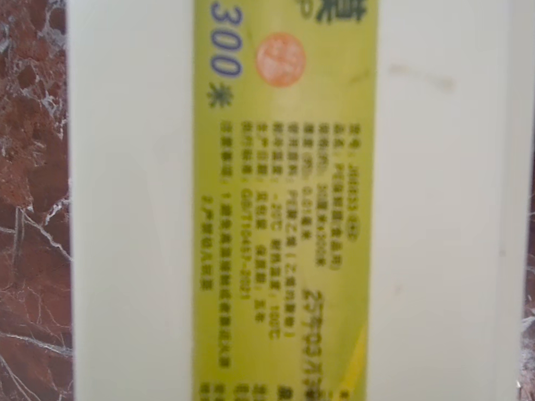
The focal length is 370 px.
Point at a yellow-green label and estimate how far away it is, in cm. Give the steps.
Location: (286, 4)
Edges: (196, 252), (368, 253)
Size in pixels = sqrt((368 - 196)^2 + (253 - 252)^2) = 172 px
Actual size ≈ 3.1 cm
Distance = focal length * actual size / size in pixels = 370 * 3.1 / 172 = 6.7 cm
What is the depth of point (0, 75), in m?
0.30
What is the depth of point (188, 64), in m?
0.06
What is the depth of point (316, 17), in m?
0.06
